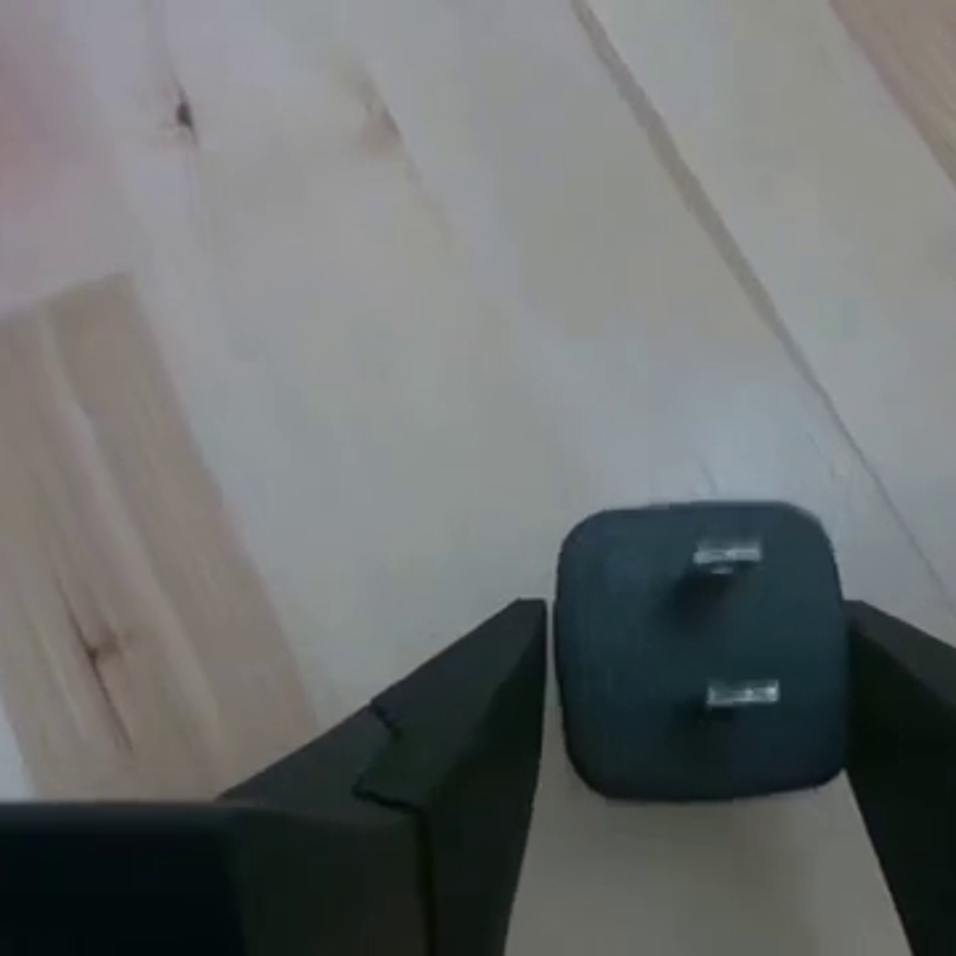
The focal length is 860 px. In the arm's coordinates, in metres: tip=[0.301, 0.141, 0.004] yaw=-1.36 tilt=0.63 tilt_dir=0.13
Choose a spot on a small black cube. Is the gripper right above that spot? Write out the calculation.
Small black cube: at (702, 651)
Spot straight below the gripper: (690, 630)
Offset right in the picture ≈ -0.001 m
Offset up in the picture ≈ -0.004 m
Picture right, in the arm's axes = (cos(yaw), sin(yaw)) = (cos(-1.36), sin(-1.36)) = (0.209, -0.978)
Picture up, in the arm's axes = (-sin(yaw), cos(yaw)) = (0.978, 0.209)
Move = offset right × picture right + offset up × picture up = -0.001 × (0.209, -0.978) + (-0.004) × (0.978, 0.209) = (-0.004, 0.000) m
New position = tip + move = (0.301, 0.141) + (-0.004, 0.000) = (0.297, 0.141) m
Distance to move = √((-0.004)² + 0.000²) = 0.004 m
Lined up (within 0.02 m)? 0.004 < 0.02, so yes
